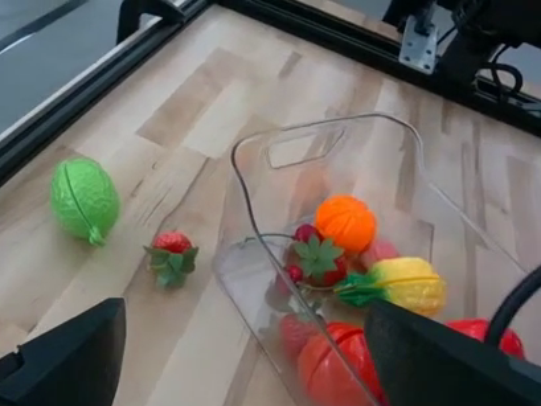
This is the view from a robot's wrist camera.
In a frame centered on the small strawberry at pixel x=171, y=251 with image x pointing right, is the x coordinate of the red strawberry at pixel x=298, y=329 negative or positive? Positive
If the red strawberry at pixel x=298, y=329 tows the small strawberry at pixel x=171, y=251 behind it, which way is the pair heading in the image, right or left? Right
